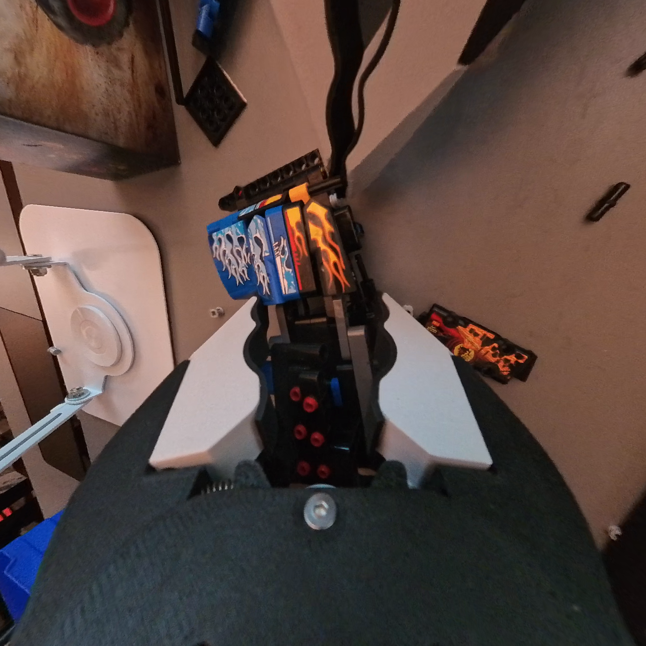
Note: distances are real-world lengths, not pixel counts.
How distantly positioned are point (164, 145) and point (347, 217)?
0.459 feet

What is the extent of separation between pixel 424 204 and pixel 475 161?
0.03 meters

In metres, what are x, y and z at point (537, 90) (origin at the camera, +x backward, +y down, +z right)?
(-0.118, -0.101, 0.093)

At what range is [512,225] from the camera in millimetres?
135

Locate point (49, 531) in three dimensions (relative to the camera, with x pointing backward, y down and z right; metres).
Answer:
(-0.316, 0.243, -0.319)

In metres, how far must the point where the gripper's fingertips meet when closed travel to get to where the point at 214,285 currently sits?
0.10

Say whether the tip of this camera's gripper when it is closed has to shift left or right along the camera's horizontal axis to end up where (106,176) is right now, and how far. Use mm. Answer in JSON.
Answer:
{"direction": "left", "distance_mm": 153}

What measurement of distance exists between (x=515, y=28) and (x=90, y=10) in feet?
0.63

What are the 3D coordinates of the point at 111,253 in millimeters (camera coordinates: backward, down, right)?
(-227, -58, -177)

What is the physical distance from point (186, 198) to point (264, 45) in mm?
101

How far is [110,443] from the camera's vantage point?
65 millimetres

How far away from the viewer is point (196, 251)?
7.97 inches

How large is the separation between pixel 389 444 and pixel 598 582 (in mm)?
39

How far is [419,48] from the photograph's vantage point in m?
0.07

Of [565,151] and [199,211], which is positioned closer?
[565,151]

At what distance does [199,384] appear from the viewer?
8.0 cm

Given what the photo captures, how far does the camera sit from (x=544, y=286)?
139 millimetres

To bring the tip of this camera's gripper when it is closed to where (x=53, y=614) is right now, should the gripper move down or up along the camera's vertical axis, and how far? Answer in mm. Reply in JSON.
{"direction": "down", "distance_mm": 60}

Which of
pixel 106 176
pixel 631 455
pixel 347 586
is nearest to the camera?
pixel 347 586

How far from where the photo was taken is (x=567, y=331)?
0.463 ft

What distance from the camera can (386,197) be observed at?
0.492ft

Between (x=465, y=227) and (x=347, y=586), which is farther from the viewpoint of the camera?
(x=465, y=227)

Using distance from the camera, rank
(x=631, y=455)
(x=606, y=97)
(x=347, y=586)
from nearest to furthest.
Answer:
(x=347, y=586)
(x=606, y=97)
(x=631, y=455)

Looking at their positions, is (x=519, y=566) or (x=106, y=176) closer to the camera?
(x=519, y=566)

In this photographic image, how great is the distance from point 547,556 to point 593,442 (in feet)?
0.52

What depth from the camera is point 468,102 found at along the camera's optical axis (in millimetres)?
126

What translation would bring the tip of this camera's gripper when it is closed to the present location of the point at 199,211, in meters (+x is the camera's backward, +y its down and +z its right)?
(-0.040, -0.063, -0.088)
